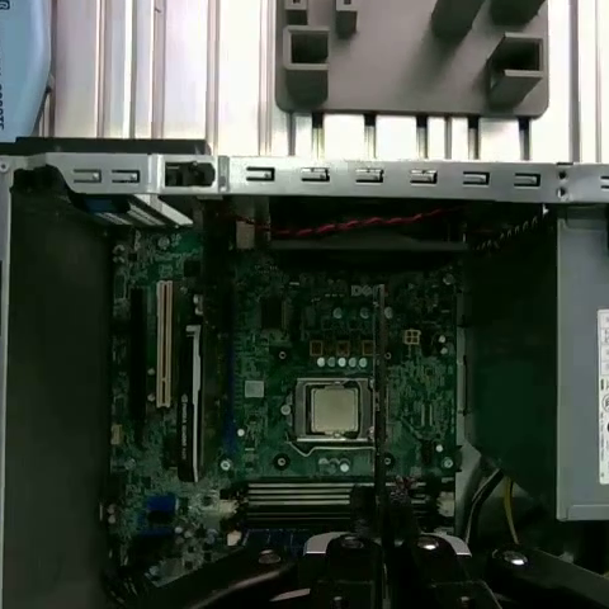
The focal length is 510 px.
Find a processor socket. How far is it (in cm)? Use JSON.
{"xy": [331, 406], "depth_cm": 35.3}
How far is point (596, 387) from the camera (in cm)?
22.3
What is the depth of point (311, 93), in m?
0.36
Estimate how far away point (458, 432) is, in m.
0.37
